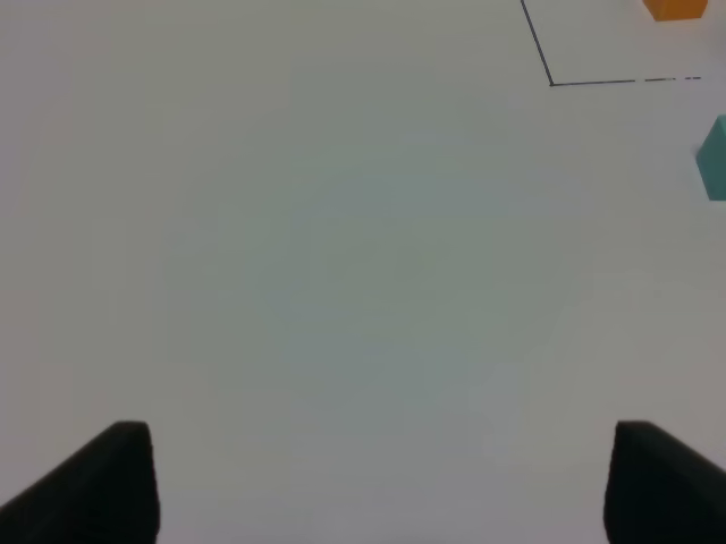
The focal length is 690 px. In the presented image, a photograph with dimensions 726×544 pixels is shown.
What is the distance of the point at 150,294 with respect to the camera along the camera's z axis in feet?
1.339

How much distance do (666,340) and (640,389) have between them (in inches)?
1.49

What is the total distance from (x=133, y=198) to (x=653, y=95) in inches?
15.24

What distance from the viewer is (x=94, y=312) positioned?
0.400 m

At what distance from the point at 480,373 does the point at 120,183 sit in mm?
272

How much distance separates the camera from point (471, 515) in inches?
12.73

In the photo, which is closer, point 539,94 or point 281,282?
point 281,282

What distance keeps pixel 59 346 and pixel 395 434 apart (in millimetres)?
192

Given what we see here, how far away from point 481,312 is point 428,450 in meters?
0.092

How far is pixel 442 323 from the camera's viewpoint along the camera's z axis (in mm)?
393

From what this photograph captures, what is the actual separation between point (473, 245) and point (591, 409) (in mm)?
124

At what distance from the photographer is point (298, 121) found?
0.511m

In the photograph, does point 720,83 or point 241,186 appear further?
point 720,83

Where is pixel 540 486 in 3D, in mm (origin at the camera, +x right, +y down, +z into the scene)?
(85, 104, 332)

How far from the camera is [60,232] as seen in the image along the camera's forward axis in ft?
1.445

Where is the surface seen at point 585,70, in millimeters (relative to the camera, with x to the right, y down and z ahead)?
(177, -156, 549)

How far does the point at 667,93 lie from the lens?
1.731 feet

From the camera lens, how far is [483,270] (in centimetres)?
41.8

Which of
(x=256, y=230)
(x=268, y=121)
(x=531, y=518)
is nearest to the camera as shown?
(x=531, y=518)

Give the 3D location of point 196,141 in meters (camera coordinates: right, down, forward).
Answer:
(-0.118, -0.091, 0.497)

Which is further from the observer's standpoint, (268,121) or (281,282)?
(268,121)

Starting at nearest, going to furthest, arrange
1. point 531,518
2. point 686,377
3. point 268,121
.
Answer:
point 531,518 < point 686,377 < point 268,121

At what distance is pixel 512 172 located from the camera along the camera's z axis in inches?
18.66
